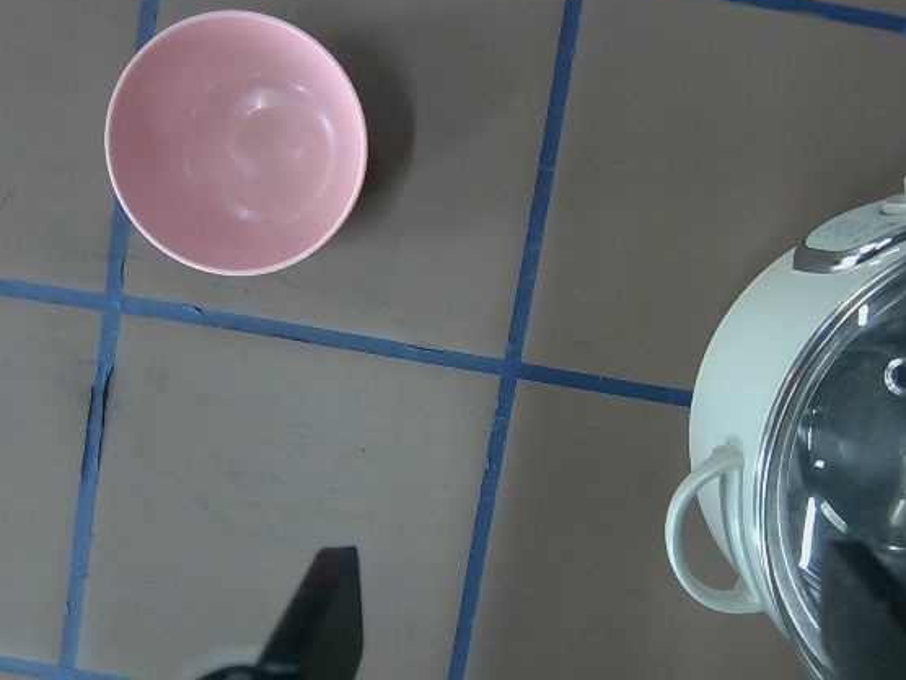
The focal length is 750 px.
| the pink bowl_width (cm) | 13.3 |
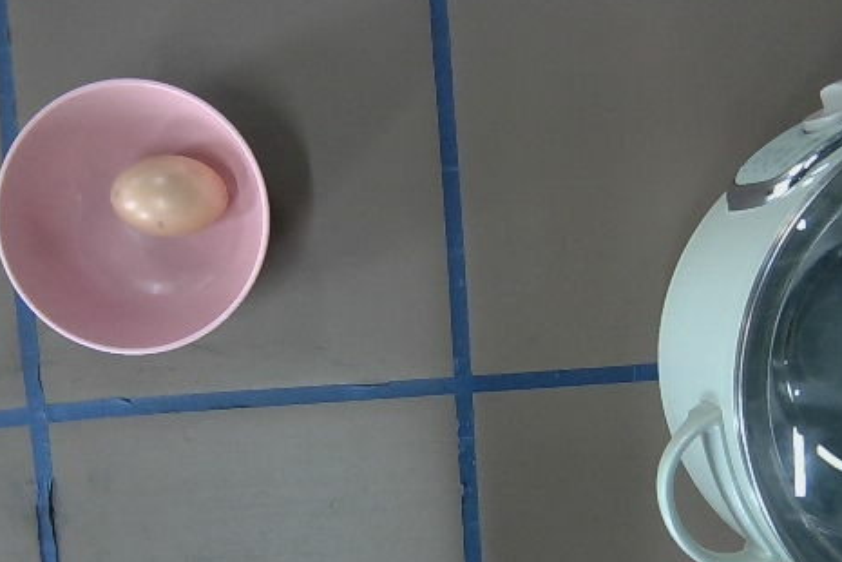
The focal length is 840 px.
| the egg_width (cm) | 5.8 |
